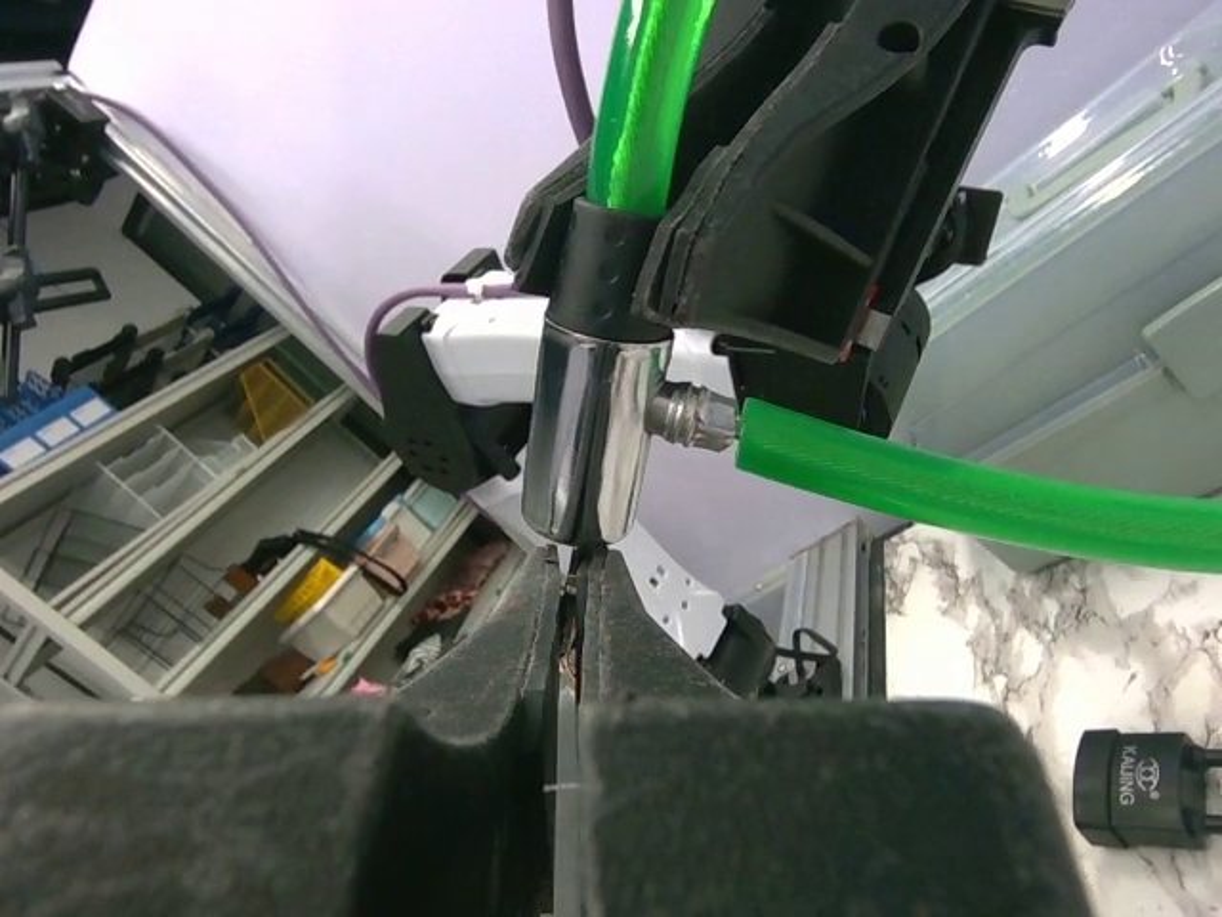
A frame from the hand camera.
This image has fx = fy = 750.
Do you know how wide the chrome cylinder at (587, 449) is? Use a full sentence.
The span of the chrome cylinder at (587, 449) from edge to edge is 0.020 m.
